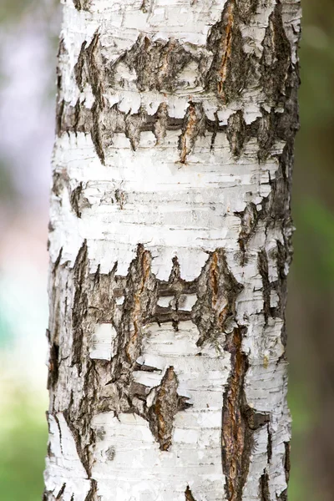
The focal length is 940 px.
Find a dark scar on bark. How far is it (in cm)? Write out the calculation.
Pixel: (165, 409)
Endpoints: (160, 449), (172, 366)
Size in the image = sqrt((172 - 160)^2 + (449 - 366)^2) = 84 px
Physical size ≈ 8.6 cm
Distance = focal length * physical size / size in the image = 940 * 8.6 / 84 = 96.2 cm
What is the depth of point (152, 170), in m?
0.972
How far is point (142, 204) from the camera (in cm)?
97.4
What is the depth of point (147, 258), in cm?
97.2
